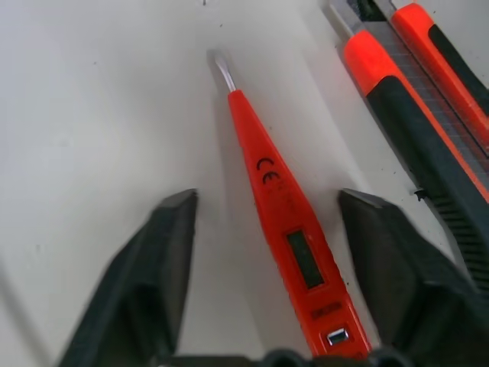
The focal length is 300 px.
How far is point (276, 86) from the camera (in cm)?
11.1
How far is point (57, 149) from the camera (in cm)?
10.0
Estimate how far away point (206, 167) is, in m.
0.102
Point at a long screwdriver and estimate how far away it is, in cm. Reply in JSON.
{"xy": [309, 271], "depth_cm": 8.8}
